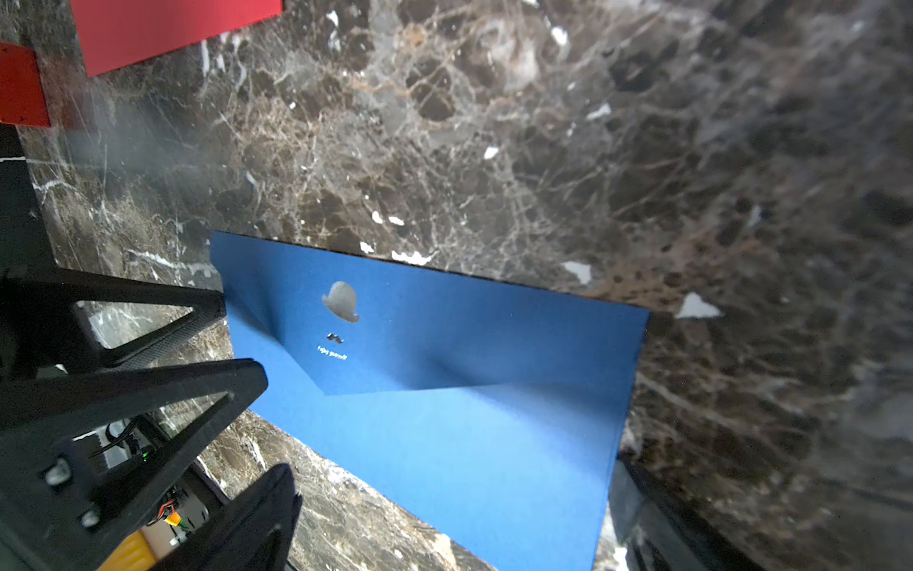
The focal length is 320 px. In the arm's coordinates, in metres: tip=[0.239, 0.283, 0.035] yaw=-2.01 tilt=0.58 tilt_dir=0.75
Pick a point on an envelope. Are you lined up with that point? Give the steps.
Envelope: pixel (445, 394)
Spot straight below the gripper: (489, 428)
Gap right in the picture ≈ -0.019 m
Gap up in the picture ≈ 0.007 m
Picture right, in the arm's axes = (cos(yaw), sin(yaw)) = (cos(-2.01), sin(-2.01)) = (-0.425, -0.905)
Picture up, in the arm's axes = (-sin(yaw), cos(yaw)) = (0.905, -0.425)
Move = gap right · picture right + gap up · picture up = -0.019 · (-0.425, -0.905) + 0.007 · (0.905, -0.425) = (0.014, 0.014) m
New position = tip + move = (0.239, 0.283) + (0.014, 0.014) = (0.253, 0.297) m
Length of the move = √(0.014² + 0.014²) = 0.01980 m
Lined up (within 0.02 m)? 0.01980 < 0.02, so yes
